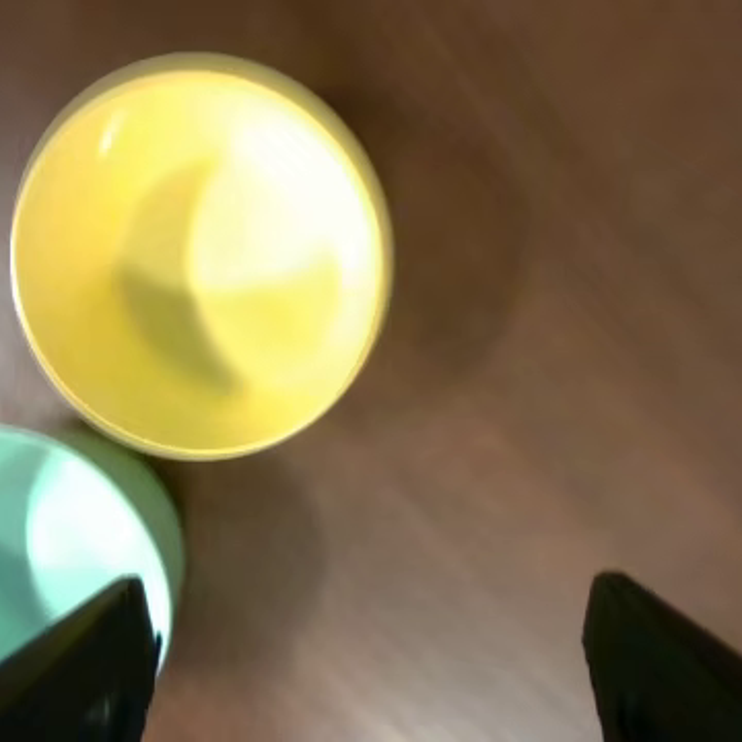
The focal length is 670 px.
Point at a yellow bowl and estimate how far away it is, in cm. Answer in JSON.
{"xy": [203, 250], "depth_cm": 25.6}
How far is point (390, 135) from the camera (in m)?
0.25
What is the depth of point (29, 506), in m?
0.28
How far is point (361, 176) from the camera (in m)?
0.20
